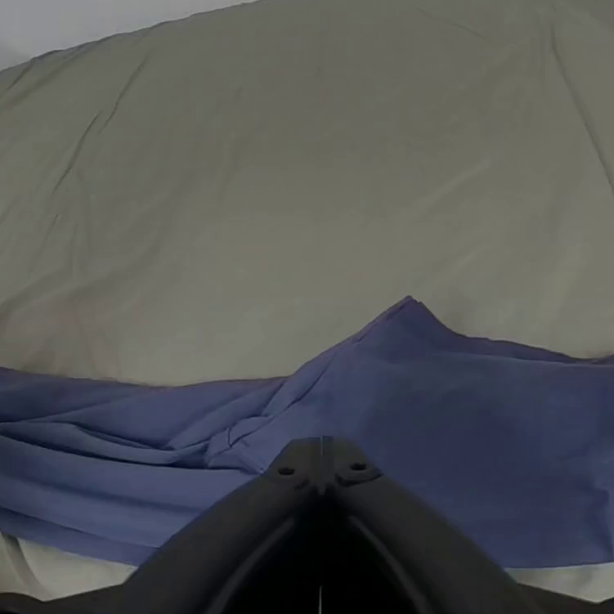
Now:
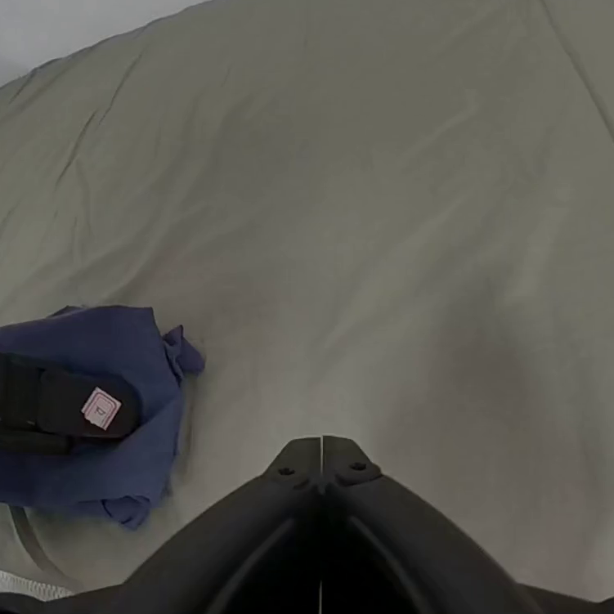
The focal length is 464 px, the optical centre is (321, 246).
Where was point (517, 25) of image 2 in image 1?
[530, 76]
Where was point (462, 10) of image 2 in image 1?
[476, 54]
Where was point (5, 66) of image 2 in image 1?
[3, 52]
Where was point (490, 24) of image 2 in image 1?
[504, 72]
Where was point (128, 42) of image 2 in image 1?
[133, 43]
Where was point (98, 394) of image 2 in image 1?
moved
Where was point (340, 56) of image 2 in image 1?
[354, 88]
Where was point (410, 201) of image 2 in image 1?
[422, 251]
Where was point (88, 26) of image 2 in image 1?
[92, 21]
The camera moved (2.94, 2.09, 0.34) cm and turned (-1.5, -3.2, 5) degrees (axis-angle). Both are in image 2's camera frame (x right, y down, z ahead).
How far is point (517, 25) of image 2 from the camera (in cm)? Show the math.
In image 1: (530, 76)
Lens distortion: too large to triangulate
Depth: about 47.6 cm
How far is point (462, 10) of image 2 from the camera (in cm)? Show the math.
In image 1: (476, 54)
Lens distortion: too large to triangulate
Depth: about 53.8 cm
